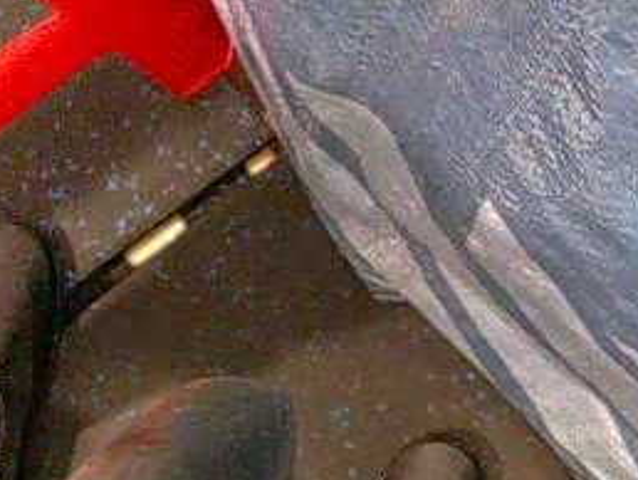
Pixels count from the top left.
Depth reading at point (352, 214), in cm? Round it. 37 cm
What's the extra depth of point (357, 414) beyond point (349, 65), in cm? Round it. 35 cm
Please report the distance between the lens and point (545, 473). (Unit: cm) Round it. 60 cm
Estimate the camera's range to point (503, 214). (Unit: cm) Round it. 24 cm
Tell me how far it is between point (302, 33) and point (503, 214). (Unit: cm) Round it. 8 cm
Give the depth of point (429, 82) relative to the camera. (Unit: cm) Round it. 24 cm
